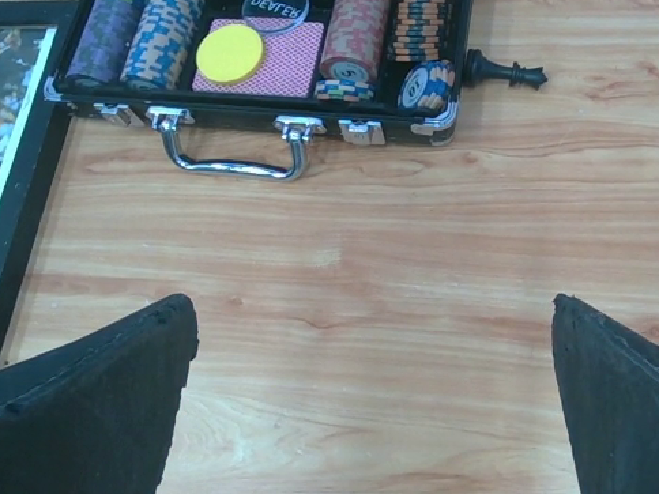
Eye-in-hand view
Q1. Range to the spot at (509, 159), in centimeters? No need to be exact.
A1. Approximately 38 cm.

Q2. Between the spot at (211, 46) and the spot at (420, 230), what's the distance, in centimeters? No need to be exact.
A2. Approximately 20 cm.

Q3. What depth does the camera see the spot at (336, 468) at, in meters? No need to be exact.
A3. Approximately 0.35 m.

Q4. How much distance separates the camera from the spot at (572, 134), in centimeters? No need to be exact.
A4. Approximately 38 cm.

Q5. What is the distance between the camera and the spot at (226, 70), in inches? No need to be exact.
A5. Approximately 17 in.

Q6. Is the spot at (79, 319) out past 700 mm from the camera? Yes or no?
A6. No.

